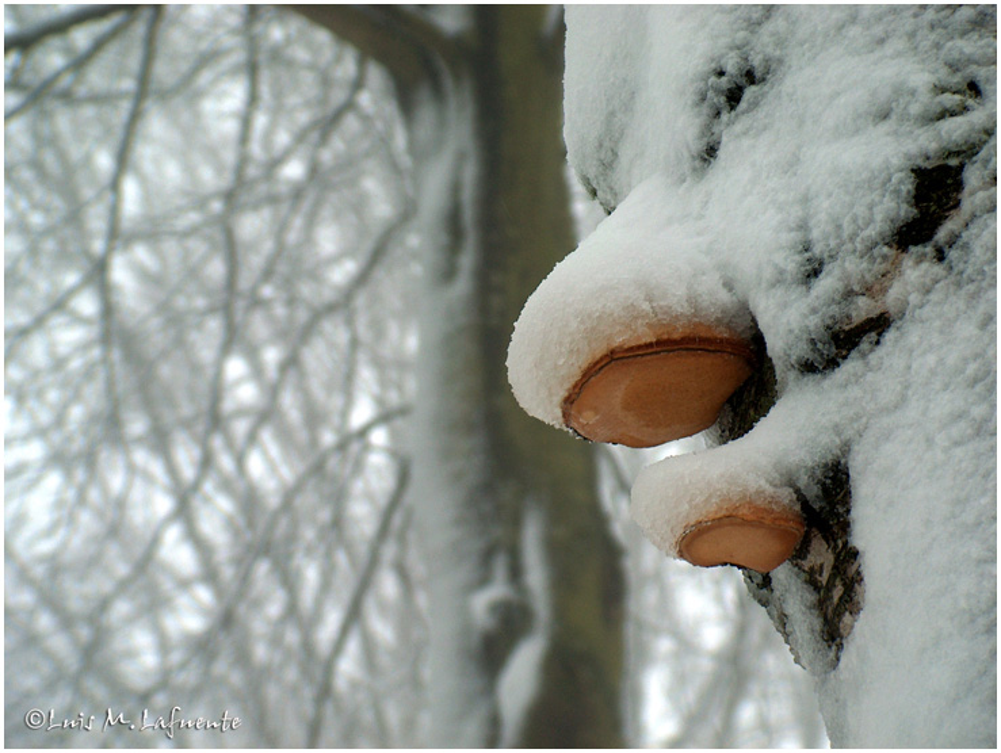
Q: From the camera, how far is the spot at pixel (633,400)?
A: Looks like 76.2 cm.
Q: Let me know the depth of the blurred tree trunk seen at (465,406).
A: 227.1 cm or so.
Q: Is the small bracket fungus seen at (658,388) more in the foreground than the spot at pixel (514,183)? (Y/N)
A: Y
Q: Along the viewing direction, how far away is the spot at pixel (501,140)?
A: 255.4 cm.
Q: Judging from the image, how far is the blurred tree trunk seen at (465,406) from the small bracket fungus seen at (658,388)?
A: 152.4 cm or so.
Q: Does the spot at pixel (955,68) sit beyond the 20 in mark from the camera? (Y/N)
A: Y
